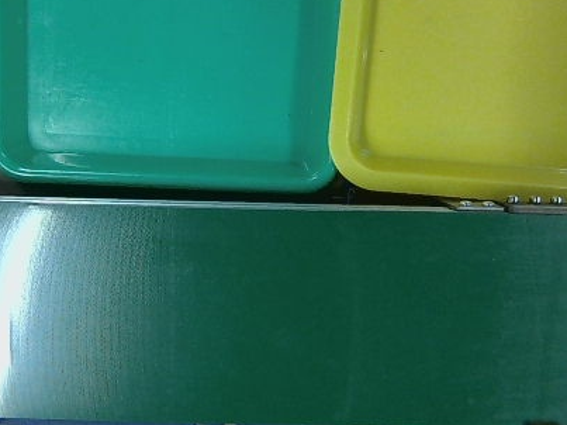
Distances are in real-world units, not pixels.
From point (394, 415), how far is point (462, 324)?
0.252ft

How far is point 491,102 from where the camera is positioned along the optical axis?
0.483 meters

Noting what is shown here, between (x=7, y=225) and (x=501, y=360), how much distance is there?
0.338 m

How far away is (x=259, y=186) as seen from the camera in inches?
18.35

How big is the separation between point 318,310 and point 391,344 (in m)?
0.054

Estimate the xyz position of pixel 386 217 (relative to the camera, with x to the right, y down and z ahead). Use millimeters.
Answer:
(66, 3, 425)

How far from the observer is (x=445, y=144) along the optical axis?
487mm

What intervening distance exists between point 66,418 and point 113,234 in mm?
133

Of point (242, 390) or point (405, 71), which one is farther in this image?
point (405, 71)

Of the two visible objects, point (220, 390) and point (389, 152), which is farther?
point (389, 152)

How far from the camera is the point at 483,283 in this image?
0.432 meters

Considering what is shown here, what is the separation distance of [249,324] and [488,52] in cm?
26.0

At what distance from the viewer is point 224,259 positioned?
429 millimetres

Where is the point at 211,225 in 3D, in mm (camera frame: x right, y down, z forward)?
(-47, 9, 426)

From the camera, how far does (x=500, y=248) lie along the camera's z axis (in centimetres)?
42.9

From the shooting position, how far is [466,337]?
0.437m

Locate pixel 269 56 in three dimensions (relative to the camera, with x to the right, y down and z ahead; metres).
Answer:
(-0.010, -0.113, 0.476)

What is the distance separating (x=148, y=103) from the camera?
0.479m

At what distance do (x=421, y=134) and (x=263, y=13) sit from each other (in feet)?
0.477

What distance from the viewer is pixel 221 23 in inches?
18.56

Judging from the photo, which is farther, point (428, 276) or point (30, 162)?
point (30, 162)
